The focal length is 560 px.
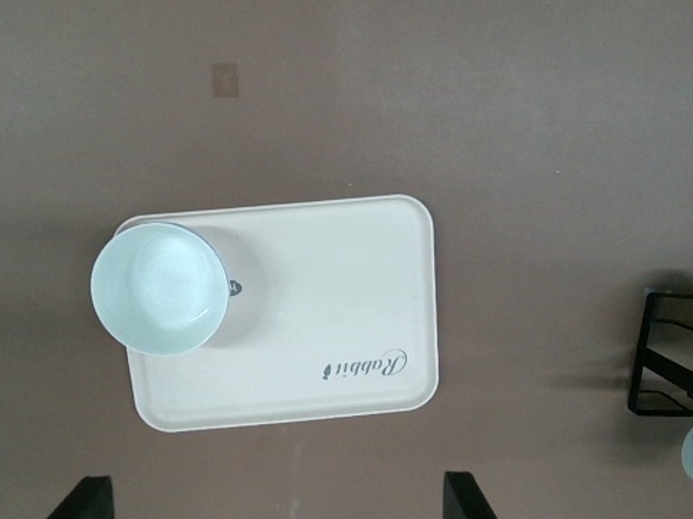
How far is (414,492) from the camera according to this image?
1.964ft

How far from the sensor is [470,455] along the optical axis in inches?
23.48

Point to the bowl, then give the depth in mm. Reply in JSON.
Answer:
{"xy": [157, 288], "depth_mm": 518}

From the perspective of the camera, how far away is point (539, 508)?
61.6cm

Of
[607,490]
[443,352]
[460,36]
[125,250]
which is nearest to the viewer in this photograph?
[125,250]

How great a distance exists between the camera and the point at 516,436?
1.960 ft

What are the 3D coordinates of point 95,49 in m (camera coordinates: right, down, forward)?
(-0.225, -0.188, 0.490)

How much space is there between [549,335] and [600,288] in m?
0.069

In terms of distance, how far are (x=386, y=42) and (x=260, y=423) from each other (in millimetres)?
391

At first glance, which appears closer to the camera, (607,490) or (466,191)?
(466,191)

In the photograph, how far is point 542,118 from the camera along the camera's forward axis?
1.770 feet

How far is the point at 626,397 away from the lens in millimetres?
601

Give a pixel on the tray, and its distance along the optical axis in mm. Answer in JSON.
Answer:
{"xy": [327, 296], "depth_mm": 549}

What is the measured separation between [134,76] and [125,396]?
310mm

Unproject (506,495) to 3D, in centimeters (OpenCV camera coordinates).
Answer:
(17.4, 25.8, 60.9)

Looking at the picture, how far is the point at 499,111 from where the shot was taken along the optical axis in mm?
534

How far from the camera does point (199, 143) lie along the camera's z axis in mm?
513

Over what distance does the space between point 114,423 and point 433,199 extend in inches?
15.46

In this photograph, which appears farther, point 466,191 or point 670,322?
point 670,322
